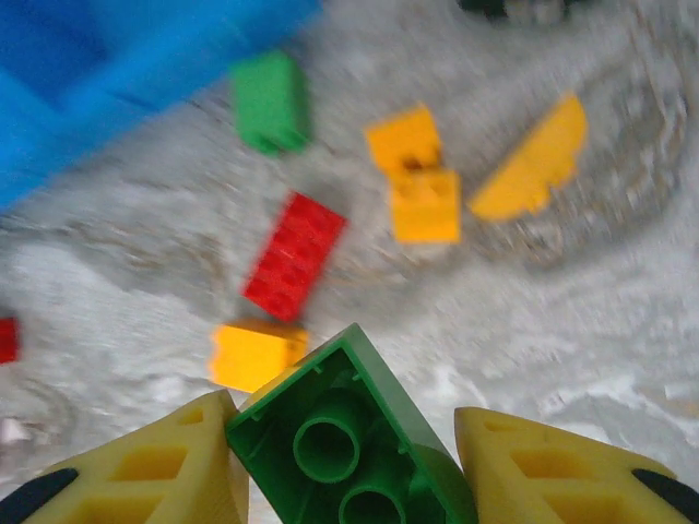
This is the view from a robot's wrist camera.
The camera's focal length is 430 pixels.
Pushed sideways the long way to the frame's border, which border does the blue bin seen at <158, 55> hit, left or right?
right
Laying a cloth over one half of the frame, right or left, which half leaves the part of the blue bin seen at <158, 55> covered?
left
